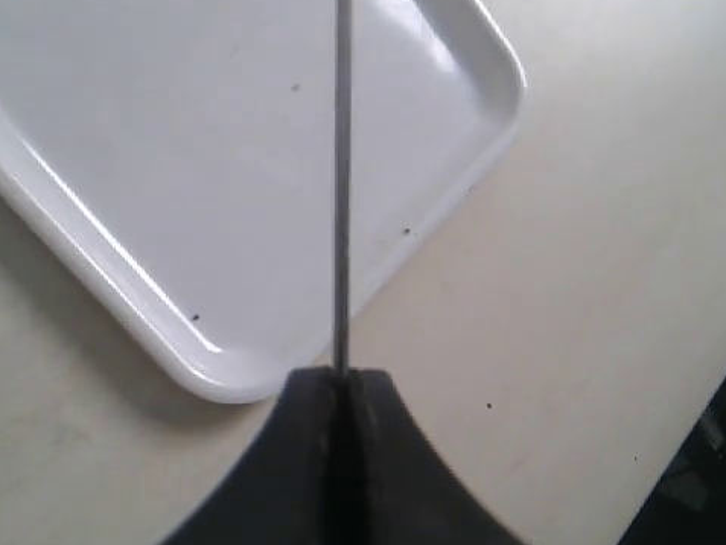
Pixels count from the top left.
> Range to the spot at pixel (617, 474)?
It's roughly 0.340 metres from the lens.
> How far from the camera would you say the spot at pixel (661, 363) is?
Close to 0.358 metres.
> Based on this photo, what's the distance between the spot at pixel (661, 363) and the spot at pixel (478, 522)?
0.308 metres or so.
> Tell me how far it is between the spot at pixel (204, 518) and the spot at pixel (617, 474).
They're about 0.299 metres apart.
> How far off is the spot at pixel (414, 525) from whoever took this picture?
I'd say 0.076 metres.
